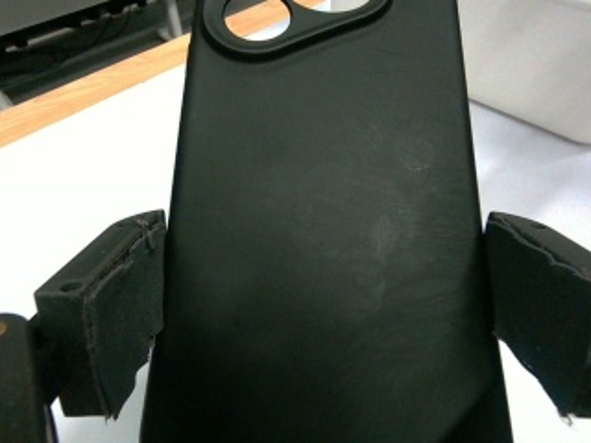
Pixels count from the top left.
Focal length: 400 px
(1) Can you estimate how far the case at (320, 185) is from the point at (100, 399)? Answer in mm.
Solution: ~64 millimeters
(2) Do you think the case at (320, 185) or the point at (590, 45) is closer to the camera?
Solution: the case at (320, 185)
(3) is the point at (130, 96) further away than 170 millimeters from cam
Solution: yes
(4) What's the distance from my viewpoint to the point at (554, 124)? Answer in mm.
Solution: ~302 millimeters
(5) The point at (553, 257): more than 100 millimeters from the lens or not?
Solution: no
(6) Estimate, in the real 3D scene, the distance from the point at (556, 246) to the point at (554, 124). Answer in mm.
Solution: ~277 millimeters
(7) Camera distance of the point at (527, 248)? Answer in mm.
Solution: ~81 millimeters
